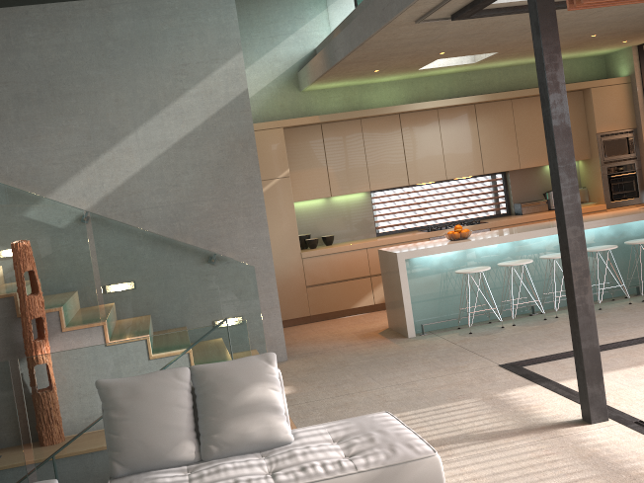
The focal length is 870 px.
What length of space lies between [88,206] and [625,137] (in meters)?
7.21

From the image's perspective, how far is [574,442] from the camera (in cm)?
518

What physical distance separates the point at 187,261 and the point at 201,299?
348 mm

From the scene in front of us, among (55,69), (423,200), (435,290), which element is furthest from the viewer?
(423,200)

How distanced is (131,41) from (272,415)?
5053mm

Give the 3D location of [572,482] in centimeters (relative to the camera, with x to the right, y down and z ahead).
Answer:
(131, 126, 457)

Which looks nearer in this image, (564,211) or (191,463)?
(191,463)

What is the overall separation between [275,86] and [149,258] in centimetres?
473

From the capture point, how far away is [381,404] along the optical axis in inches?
263

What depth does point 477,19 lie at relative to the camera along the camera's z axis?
7.53 m

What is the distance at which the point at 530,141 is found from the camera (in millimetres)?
11676

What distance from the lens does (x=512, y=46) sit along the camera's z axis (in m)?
9.81

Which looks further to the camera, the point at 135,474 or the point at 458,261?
the point at 458,261

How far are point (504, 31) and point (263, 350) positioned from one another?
389 cm

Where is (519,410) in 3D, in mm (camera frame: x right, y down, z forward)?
(1352, 1157, 5983)

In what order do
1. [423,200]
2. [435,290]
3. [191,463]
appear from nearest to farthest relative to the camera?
[191,463], [435,290], [423,200]

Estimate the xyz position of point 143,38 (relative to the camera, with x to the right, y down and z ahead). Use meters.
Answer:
(-1.73, -1.98, 8.50)

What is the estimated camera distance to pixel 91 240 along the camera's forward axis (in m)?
8.49

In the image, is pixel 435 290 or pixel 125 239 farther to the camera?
pixel 435 290

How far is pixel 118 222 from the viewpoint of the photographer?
7.24 metres

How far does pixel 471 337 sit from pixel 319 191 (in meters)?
3.34

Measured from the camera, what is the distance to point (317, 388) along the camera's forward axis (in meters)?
7.49

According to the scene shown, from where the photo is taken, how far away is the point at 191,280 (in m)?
7.36
